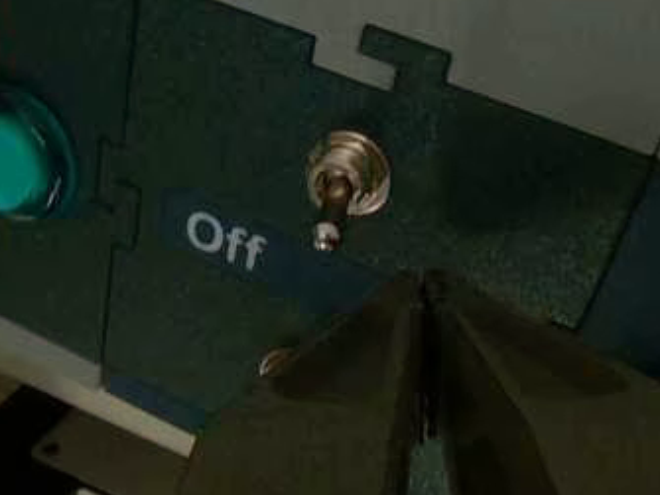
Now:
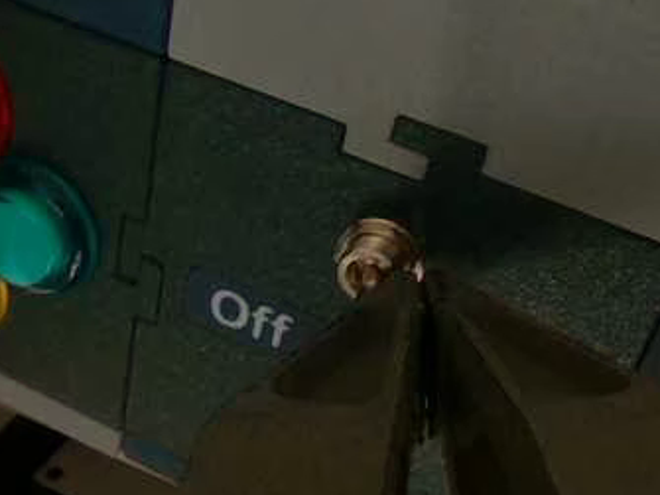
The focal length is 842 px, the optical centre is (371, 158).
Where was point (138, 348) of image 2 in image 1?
[117, 276]
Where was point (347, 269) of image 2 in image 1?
[316, 180]
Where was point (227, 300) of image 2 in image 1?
[202, 223]
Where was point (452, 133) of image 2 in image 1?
[417, 40]
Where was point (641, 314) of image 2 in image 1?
[605, 222]
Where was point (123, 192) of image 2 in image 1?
[100, 115]
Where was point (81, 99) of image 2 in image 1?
[59, 21]
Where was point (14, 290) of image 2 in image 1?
out of view
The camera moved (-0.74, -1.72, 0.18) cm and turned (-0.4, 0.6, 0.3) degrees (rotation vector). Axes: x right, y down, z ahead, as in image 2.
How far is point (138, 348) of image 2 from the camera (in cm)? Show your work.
Match in image 1: (117, 276)
Lens distortion: small
With the camera's turn undone = (117, 276) rotated by (0.4, -0.6, -0.3) degrees = (108, 272)
Parallax in y = 272 - 348 = -76 px
Pixels from centre = 272 - 158 = 114 px
Depth = (focal length × move down - pixels from centre × move ahead) / parallax = (842 × (-1.72) - 114 × 0.18) / (-76) = (-1448.24 - 20.52) / (-76) = -1468.76 / (-76) = 19.3 cm
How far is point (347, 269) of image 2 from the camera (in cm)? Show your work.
Match in image 1: (316, 180)
Lens distortion: small
With the camera's turn undone = (316, 180) rotated by (0.4, -0.6, -0.3) degrees = (307, 174)
Parallax in y = 174 - 269 = -95 px
Pixels from centre = 174 - 158 = 16 px
Depth = (focal length × move down - pixels from centre × move ahead) / parallax = (842 × (-1.72) - 16 × 0.18) / (-95) = (-1448.24 - 2.88) / (-95) = -1451.12 / (-95) = 15.3 cm
